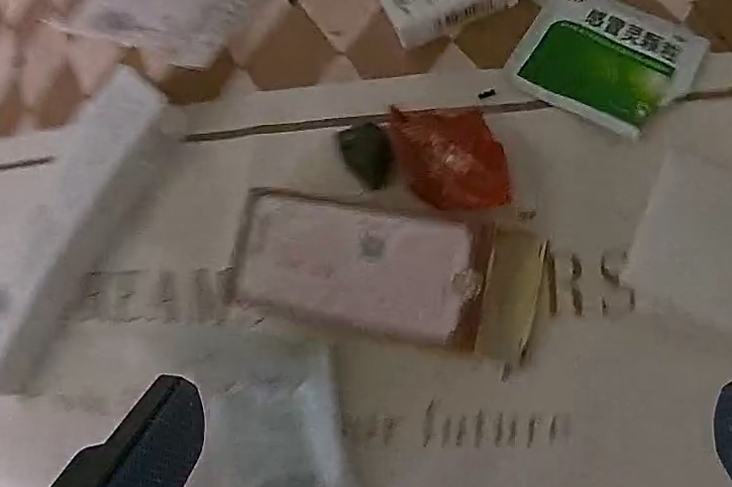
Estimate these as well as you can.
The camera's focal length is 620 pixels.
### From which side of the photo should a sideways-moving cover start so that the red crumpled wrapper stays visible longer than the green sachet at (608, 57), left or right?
right

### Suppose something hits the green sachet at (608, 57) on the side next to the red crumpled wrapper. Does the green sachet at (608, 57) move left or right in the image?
right

